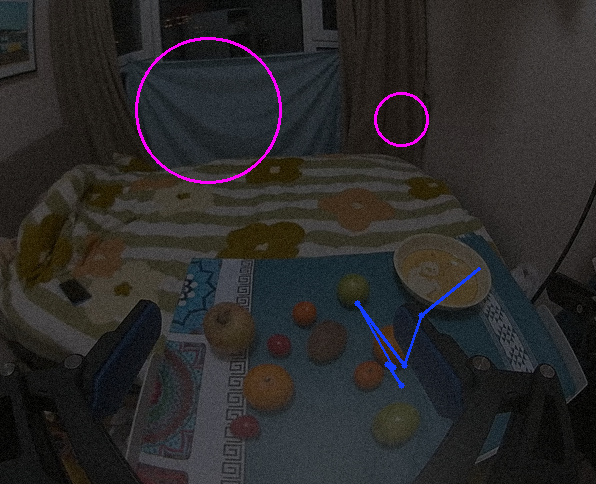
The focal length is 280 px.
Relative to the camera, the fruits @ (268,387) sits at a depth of 284 mm.
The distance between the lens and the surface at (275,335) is 368 mm.
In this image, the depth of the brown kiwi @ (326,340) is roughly 350 mm.
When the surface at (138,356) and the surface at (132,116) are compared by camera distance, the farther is the surface at (132,116).
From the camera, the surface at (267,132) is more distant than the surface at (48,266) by 925 mm.
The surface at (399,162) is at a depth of 1420 mm.
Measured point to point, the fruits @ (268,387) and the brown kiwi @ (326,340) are 104 mm apart.
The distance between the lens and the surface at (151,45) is 1141 mm.
